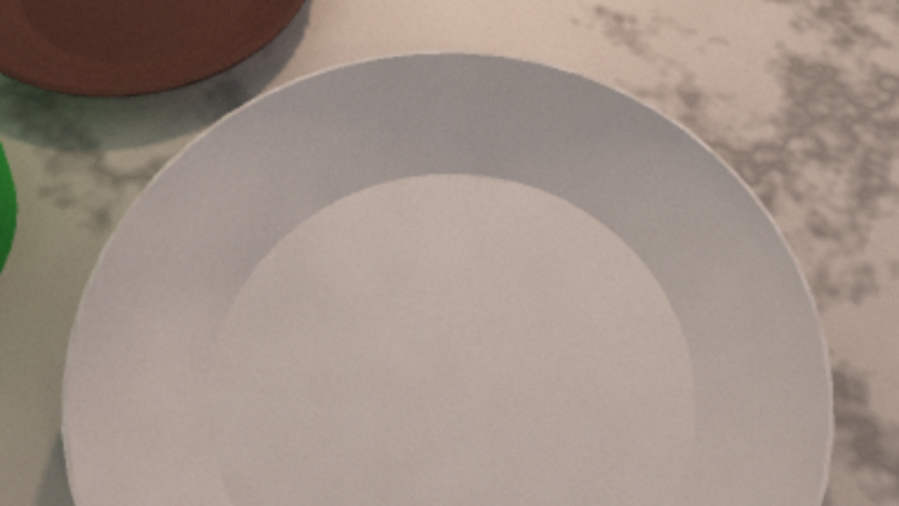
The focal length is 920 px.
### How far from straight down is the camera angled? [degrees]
29

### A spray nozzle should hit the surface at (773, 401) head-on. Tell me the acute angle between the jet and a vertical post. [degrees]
42

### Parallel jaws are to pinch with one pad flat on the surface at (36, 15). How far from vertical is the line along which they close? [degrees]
2

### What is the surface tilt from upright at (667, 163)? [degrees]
46

